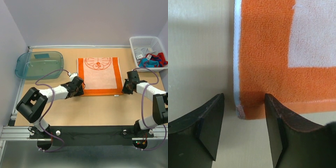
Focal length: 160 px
Operator: How far in front of the tool tip does the orange towel seen at column 265, row 61 sit along the approach axis, ignoring sideways offset? A rough figure will do.
Robot: ~3 cm.
Operator: Left or right: which way must the jaws travel to line up with the orange towel seen at column 265, row 61?
Robot: Right.
